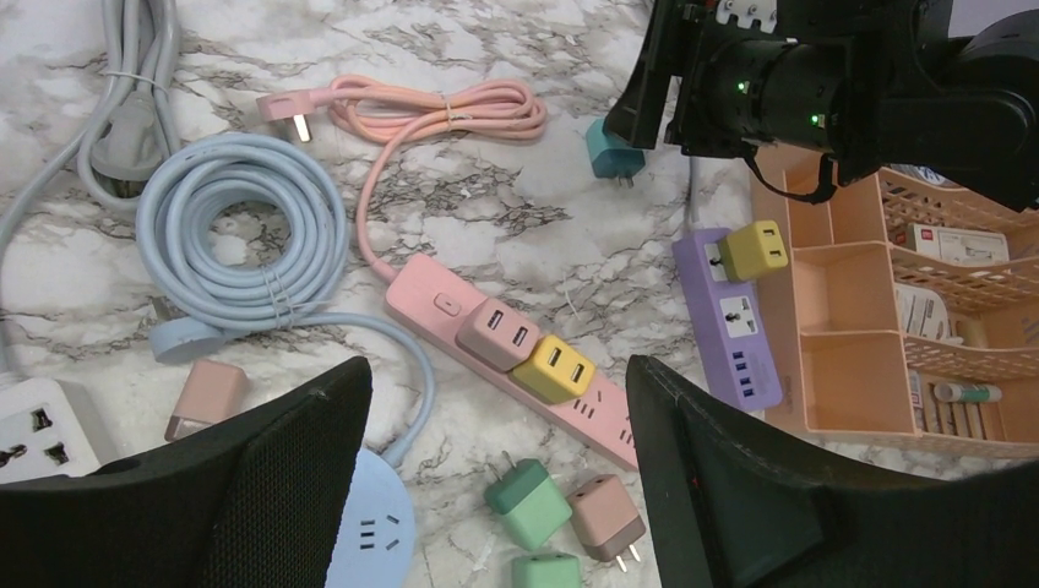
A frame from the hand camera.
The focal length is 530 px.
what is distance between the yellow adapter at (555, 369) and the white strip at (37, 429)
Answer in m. 0.268 m
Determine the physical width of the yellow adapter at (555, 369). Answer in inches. 1.6 in
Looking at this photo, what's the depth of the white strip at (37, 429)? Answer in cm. 26.0 cm
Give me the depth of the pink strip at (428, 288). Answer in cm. 35.4 cm
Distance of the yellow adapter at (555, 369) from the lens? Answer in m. 0.323 m
